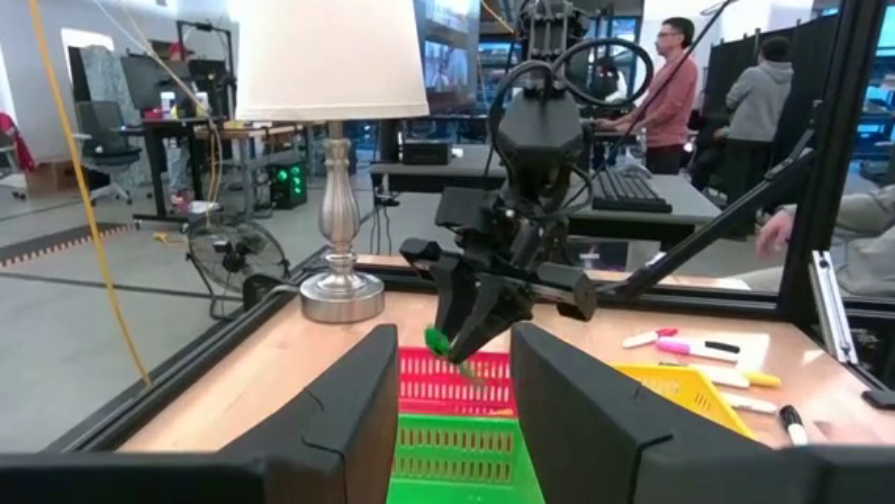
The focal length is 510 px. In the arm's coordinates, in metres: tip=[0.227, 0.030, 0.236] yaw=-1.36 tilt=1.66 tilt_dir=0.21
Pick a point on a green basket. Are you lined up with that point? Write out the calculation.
Green basket: pixel (465, 487)
Where the gripper would land if it went straight down: below the image
Gap right in the image ≈ 0.041 m
Gap up in the image ≈ 0.247 m
Image right, in the arm's axes = (cos(yaw), sin(yaw)) = (cos(-1.36), sin(-1.36)) = (0.209, -0.978)
Image up, in the arm's axes = (-sin(yaw), cos(yaw)) = (0.978, 0.209)
Move = gap right · image right + gap up · image up = 0.041 · (0.209, -0.978) + 0.247 · (0.978, 0.209) = (0.250, 0.012) m
Target = tip + move = (0.227, 0.030) + (0.250, 0.012) = (0.477, 0.042) m
Distance to move = √(0.250² + 0.012²) = 0.250 m
Lined up (within 0.02 m)? 0.250 ≥ 0.02, so no
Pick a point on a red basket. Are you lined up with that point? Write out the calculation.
Red basket: pixel (440, 393)
Where the gripper would land if it went straight down: below the image
Gap right in the image ≈ 0.030 m
Gap up in the image ≈ 0.377 m
Image right, in the arm's axes = (cos(yaw), sin(yaw)) = (cos(-1.36), sin(-1.36)) = (0.209, -0.978)
Image up, in the arm's axes = (-sin(yaw), cos(yaw)) = (0.978, 0.209)
Move = gap right · image right + gap up · image up = 0.030 · (0.209, -0.978) + 0.377 · (0.978, 0.209) = (0.375, 0.049) m
Target = tip + move = (0.227, 0.030) + (0.375, 0.049) = (0.602, 0.079) m
Distance to move = √(0.375² + 0.049²) = 0.378 m
Lined up (within 0.02 m)? 0.378 ≥ 0.02, so no
